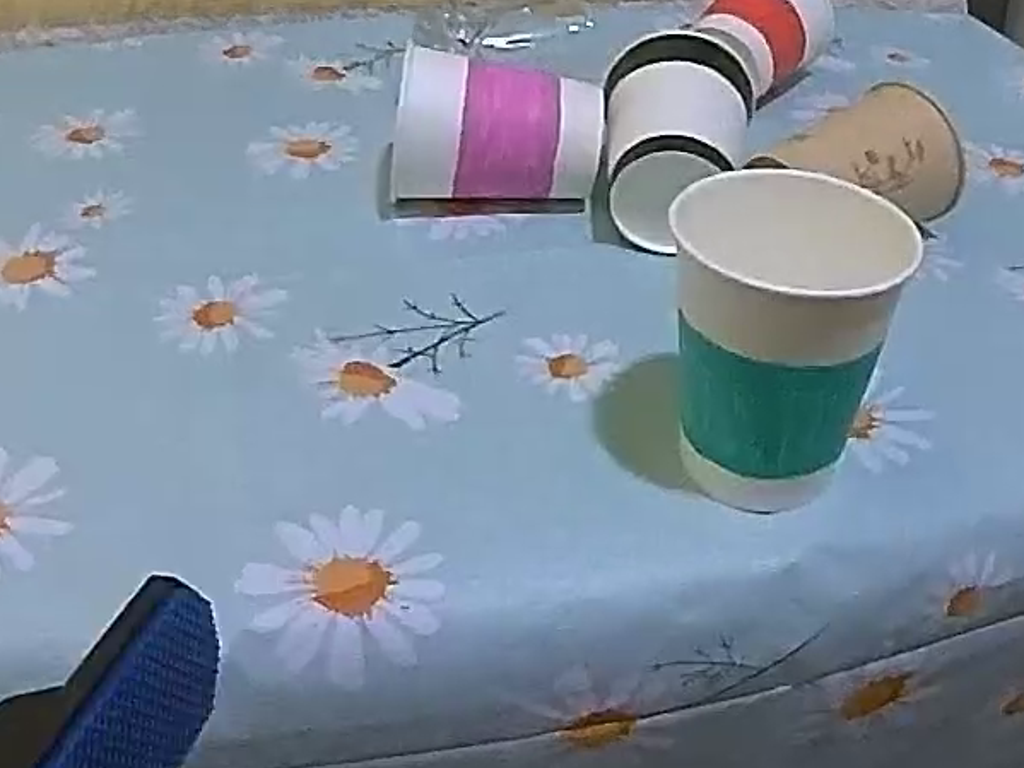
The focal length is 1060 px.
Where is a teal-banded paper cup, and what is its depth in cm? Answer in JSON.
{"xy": [795, 264], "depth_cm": 30.1}
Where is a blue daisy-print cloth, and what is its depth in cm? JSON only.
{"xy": [111, 317], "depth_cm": 38.7}
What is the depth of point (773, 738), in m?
0.356
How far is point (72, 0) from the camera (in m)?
0.872
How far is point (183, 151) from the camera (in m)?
0.509
